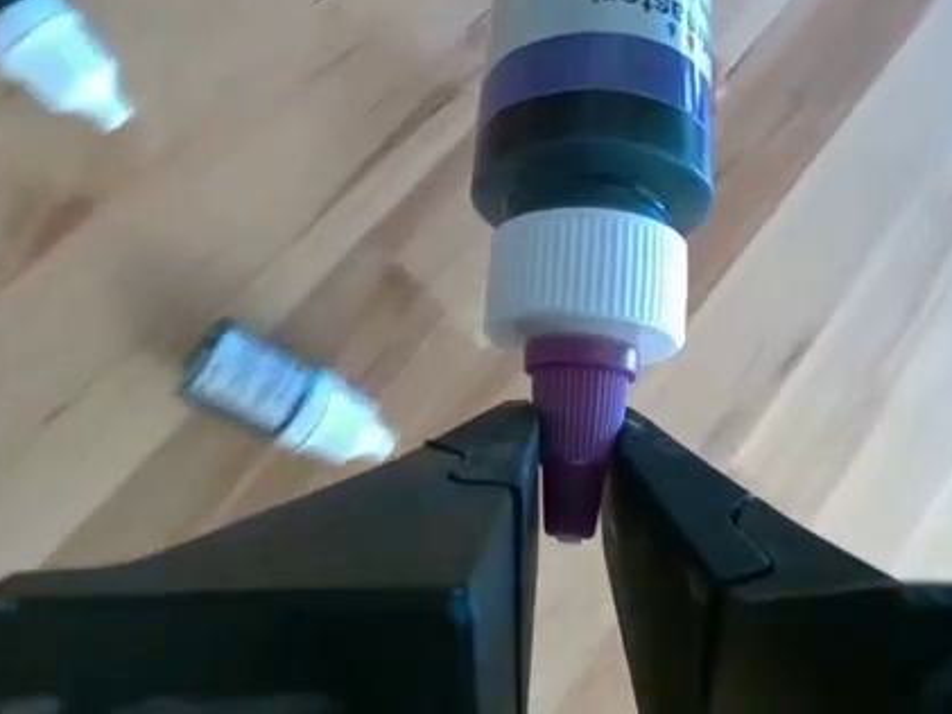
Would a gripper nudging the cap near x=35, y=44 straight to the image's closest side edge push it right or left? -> left
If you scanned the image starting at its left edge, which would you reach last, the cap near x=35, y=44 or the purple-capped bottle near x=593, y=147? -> the purple-capped bottle
